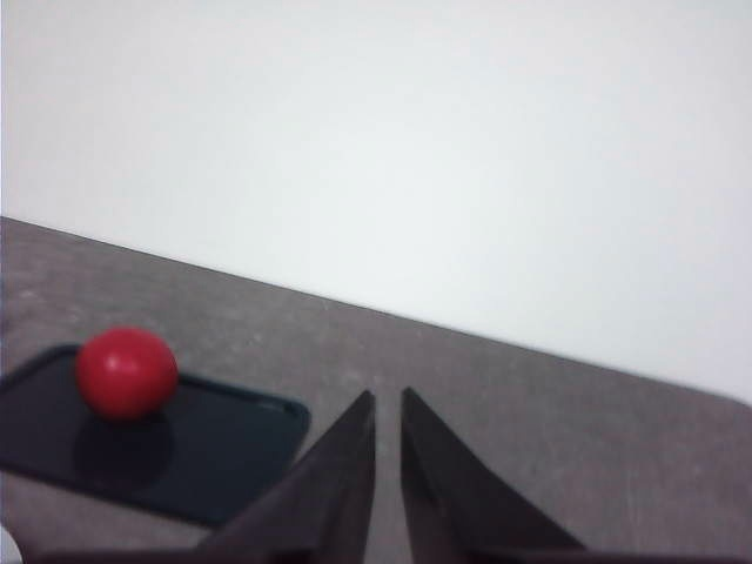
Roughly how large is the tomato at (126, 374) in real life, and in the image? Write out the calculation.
Real size ~ 7.5 cm
Edge pixels: (107, 331), (145, 414)
Apparent size = sqrt((145 - 107)**2 + (414 - 331)**2) = 91 px
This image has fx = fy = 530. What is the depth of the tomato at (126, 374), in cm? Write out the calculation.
Depth = focal length * real size / apparent size = 530 * 7.5 / 91 = 43.7 cm
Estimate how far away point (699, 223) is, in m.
0.685
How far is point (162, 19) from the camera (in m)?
0.686
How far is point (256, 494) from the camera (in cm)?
40.8
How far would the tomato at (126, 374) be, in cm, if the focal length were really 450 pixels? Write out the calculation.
Depth = focal length * real size / apparent size = 450 * 7.5 / 91 = 37.1 cm
